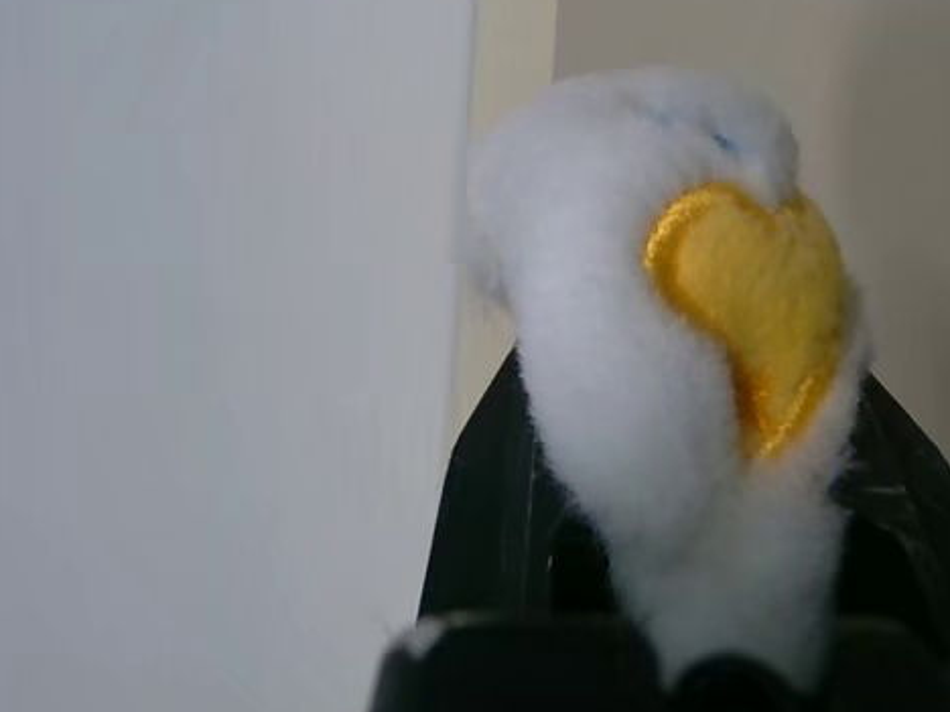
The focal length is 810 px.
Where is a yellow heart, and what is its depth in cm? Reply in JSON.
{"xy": [739, 293], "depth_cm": 6.2}
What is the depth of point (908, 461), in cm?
6.5
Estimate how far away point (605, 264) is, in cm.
6.2
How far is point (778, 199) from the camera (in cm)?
6.9
